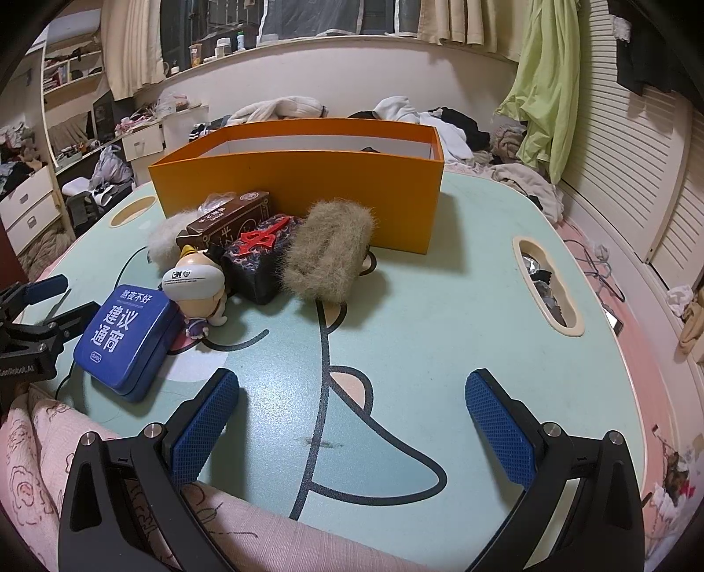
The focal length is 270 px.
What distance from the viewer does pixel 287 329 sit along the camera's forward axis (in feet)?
0.34

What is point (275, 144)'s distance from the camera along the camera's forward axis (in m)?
0.21

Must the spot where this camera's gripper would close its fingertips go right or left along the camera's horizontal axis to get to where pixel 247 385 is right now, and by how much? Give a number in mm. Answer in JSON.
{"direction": "left", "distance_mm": 35}

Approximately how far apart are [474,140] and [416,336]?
1073 mm

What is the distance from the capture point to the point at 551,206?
0.59 metres

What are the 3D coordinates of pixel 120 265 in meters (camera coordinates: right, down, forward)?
(-0.158, -0.020, 0.137)

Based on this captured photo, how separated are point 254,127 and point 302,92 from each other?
3.911 feet

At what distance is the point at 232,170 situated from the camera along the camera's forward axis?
0.13m

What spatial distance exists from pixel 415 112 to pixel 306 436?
3.657 ft

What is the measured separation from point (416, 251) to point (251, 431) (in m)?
0.12

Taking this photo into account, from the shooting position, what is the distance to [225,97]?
42.65 inches

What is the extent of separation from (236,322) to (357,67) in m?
1.36

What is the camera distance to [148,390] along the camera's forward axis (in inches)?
3.08

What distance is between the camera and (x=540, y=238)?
0.16 meters

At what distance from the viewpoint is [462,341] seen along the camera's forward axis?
0.322 feet

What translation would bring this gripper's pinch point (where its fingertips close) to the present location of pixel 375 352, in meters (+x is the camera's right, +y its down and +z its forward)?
(0.008, -0.016, -0.034)

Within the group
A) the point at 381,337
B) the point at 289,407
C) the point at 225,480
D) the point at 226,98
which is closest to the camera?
the point at 225,480

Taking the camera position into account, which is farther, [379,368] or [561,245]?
[561,245]

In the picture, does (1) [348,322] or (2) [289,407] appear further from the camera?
(1) [348,322]

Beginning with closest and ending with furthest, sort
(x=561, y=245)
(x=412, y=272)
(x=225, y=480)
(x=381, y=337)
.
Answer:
(x=225, y=480), (x=381, y=337), (x=412, y=272), (x=561, y=245)

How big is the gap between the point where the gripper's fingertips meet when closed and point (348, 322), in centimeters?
3.5

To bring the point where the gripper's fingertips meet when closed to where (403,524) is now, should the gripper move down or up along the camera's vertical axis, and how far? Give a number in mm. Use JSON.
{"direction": "down", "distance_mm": 24}

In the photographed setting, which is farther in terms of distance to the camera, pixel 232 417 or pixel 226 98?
pixel 226 98

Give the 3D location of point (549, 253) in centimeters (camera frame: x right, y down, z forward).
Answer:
(13.4, -2.7, 14.4)

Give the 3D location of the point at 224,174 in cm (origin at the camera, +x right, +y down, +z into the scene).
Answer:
(-6.9, -6.7, 12.8)

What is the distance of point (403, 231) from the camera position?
5.29 inches

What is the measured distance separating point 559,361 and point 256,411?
12.0 centimetres
